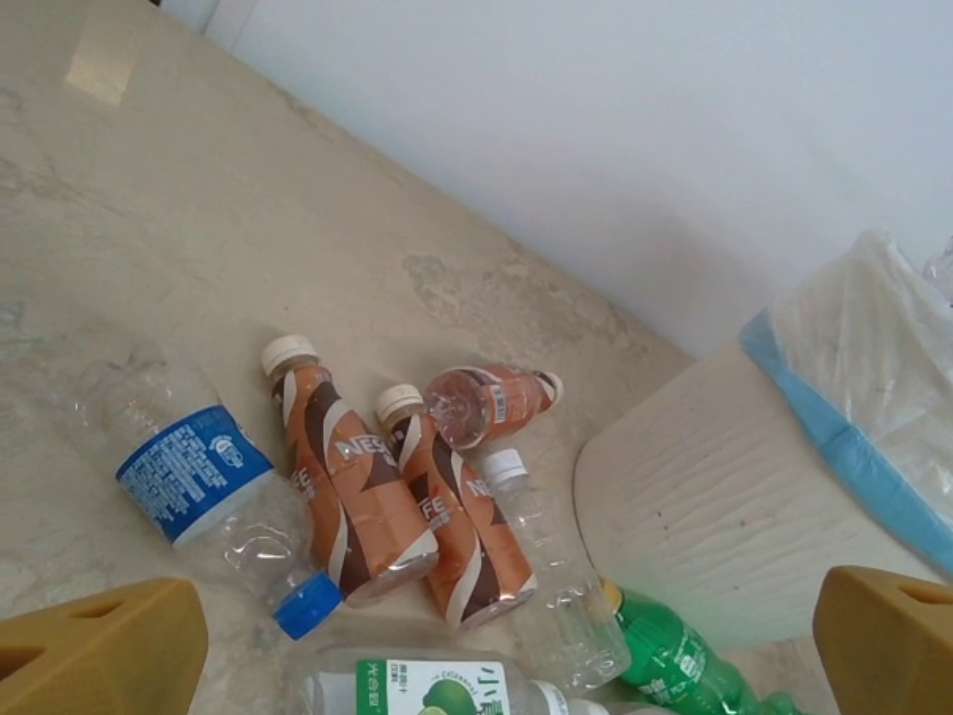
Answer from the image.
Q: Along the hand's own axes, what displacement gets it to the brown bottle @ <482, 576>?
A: Left by 0.5 inches / down by 7.2 inches / forward by 7.6 inches
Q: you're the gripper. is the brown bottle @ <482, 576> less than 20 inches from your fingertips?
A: Yes
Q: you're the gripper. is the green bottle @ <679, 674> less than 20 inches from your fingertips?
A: Yes
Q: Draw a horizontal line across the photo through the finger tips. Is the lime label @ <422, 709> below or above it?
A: Below
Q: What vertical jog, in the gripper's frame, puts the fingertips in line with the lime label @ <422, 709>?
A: Down by 8.1 inches
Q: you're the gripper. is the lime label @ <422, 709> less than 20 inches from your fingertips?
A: Yes
